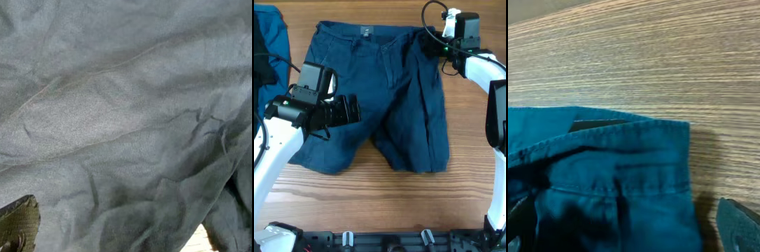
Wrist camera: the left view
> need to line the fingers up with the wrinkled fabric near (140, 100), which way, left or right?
left
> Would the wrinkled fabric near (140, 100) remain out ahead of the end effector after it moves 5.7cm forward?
yes
